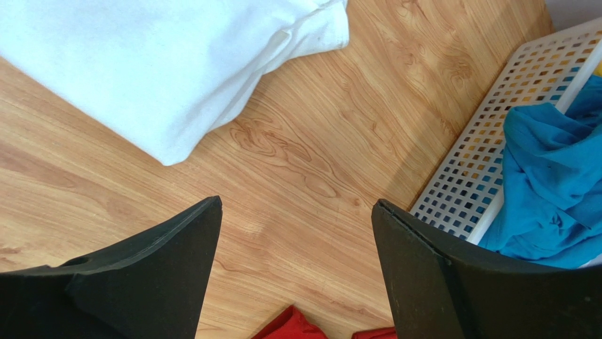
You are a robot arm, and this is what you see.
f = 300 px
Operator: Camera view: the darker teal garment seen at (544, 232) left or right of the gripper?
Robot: right
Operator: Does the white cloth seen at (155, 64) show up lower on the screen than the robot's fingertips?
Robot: no
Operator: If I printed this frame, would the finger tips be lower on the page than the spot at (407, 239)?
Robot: no
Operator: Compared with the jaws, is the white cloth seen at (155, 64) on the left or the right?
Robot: left
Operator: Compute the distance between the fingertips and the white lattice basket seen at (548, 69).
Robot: 319 mm
